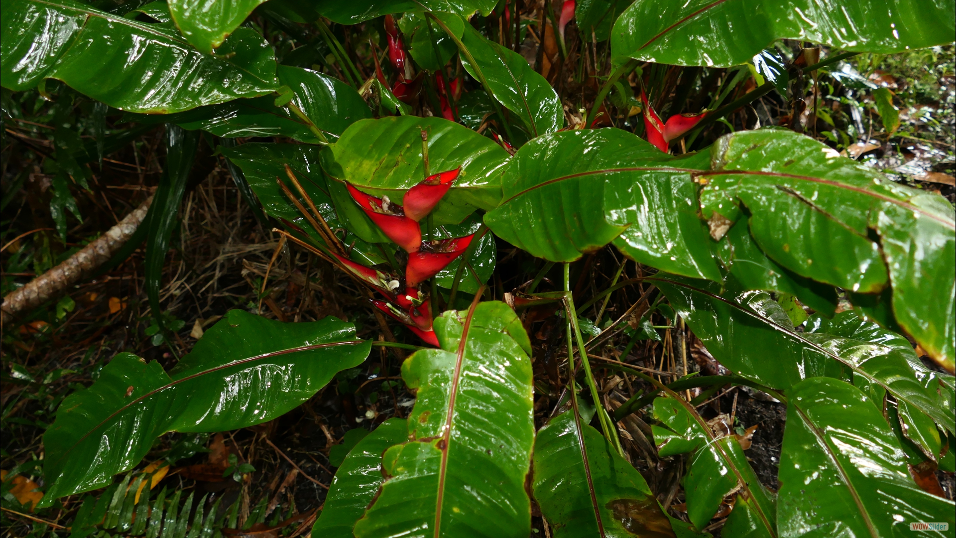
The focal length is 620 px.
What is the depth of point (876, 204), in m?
0.589
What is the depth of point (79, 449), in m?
0.830
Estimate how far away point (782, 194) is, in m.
0.628
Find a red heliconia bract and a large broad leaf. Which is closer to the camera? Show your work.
Red heliconia bract: pixel (389, 220), depth ≈ 76.2 cm
Large broad leaf: pixel (193, 393), depth ≈ 84.4 cm
Comparison: 76.2 < 84.4
Closer to the camera: red heliconia bract
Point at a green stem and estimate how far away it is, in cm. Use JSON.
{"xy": [585, 362], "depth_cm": 78.6}
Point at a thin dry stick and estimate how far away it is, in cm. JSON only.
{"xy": [315, 211], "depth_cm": 87.6}
